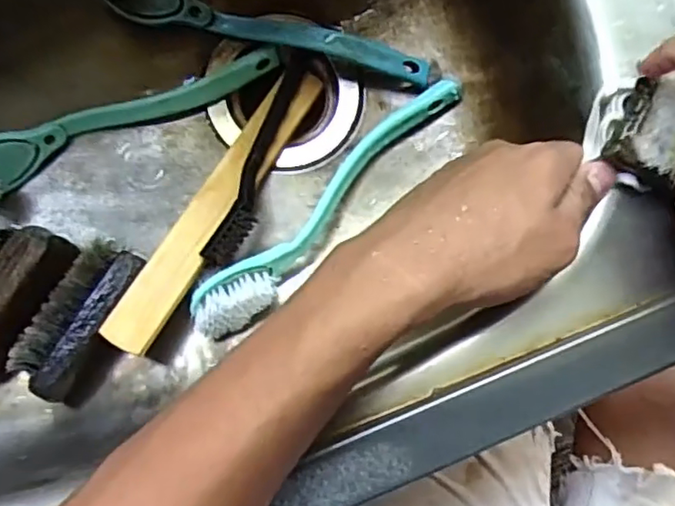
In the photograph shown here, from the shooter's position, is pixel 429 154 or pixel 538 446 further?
pixel 538 446

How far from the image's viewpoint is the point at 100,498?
0.223 metres

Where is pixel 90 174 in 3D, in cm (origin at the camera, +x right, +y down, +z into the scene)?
(-16.9, -5.4, 41.9)

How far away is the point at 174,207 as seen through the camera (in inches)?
16.57

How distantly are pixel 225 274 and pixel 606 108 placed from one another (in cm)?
24.4

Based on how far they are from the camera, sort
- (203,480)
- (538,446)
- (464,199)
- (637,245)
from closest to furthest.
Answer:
(203,480)
(464,199)
(637,245)
(538,446)

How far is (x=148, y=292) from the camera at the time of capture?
377mm

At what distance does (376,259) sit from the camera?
24.3cm

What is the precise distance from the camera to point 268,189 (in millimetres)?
428

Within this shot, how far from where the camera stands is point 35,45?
16.76 inches

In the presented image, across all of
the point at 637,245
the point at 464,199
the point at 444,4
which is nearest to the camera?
the point at 464,199

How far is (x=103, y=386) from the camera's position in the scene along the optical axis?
0.390 m

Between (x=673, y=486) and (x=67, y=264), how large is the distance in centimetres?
47.1

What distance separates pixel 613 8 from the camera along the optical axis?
31.9cm

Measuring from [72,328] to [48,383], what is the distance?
1.38 inches

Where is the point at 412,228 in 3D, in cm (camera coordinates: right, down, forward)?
(3.2, -1.0, 25.6)

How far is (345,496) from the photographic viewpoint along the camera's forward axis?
0.923 feet

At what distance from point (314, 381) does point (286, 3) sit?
315 mm

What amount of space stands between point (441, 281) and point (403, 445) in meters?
0.089

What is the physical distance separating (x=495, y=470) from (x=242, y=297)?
222mm

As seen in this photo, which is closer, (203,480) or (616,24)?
(203,480)

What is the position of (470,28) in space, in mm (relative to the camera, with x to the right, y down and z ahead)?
(91, -154, 409)

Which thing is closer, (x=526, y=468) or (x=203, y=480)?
(x=203, y=480)
